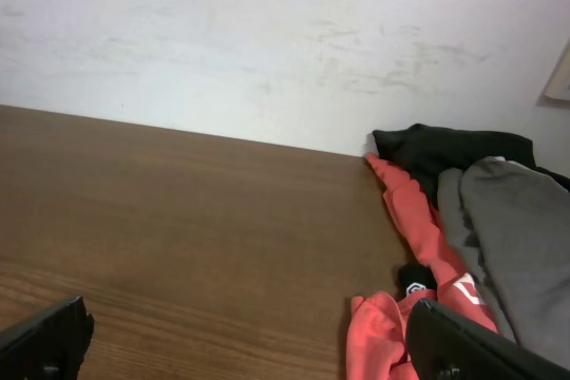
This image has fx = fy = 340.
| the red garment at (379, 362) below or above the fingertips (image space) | below |
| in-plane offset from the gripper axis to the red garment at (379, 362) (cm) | right by 9.5 and down by 14.7 |
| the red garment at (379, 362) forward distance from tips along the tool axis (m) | 0.102 |
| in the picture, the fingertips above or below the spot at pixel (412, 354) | above |
